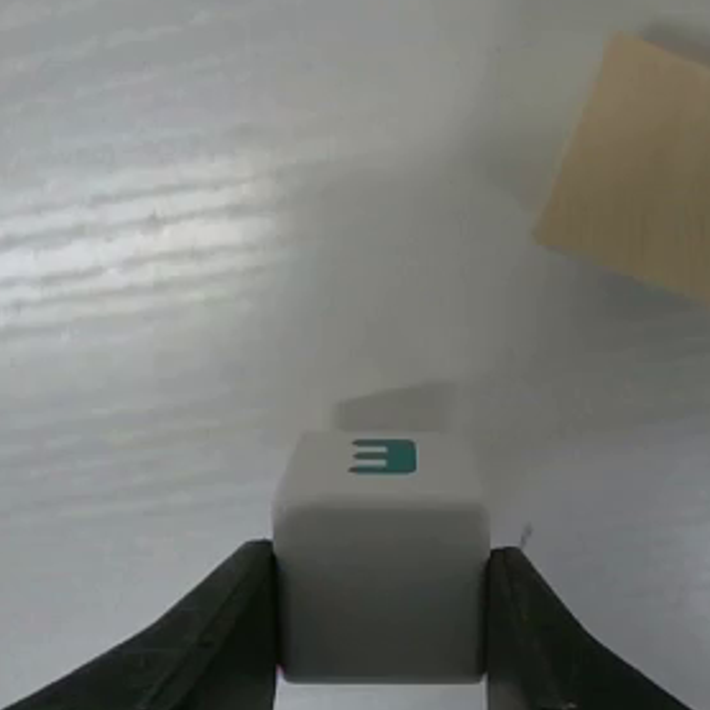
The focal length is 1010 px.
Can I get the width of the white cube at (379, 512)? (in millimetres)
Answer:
28 mm
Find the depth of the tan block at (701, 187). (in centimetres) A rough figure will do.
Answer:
14 cm
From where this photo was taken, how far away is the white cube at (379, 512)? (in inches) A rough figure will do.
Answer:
5 in
